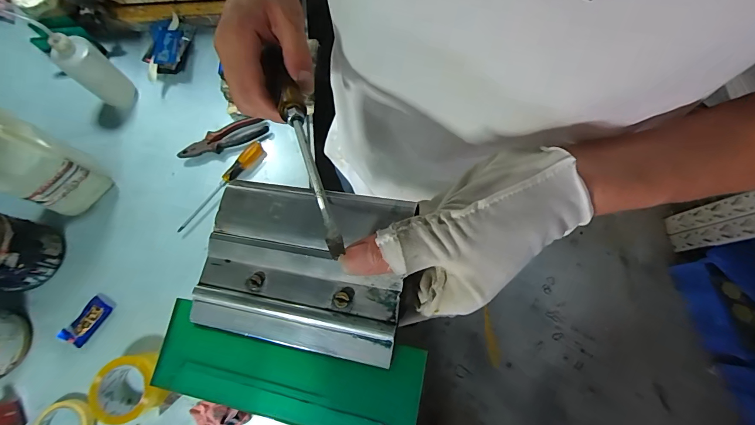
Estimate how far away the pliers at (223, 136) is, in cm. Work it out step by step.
Opposite edges: (177, 157), (267, 122)
Physical size parallel to the image plane ≈ 21.0 cm
Size in the image = √((267 - 177)² + (157 - 122)²) = 97 px
Focal length ≈ 340 px
Distance = focal length × physical size / size in the image = 340 × 21.0 / 97 = 73.6 cm
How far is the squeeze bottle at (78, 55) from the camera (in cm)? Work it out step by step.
Opposite edges: (24, 15), (123, 111)
Physical size parallel to the image plane ≈ 28.0 cm
Size in the image = √((123 - 24)² + (111 - 15)²) = 138 px
Distance = focal length × physical size / size in the image = 340 × 28.0 / 138 = 69.0 cm
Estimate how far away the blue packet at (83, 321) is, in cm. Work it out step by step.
Opposite edges: (110, 299), (67, 342)
Physical size parallel to the image plane ≈ 11.7 cm
Size in the image = √((110 - 67)² + (342 - 299)²) = 61 px
Distance = focal length × physical size / size in the image = 340 × 11.7 / 61 = 65.2 cm
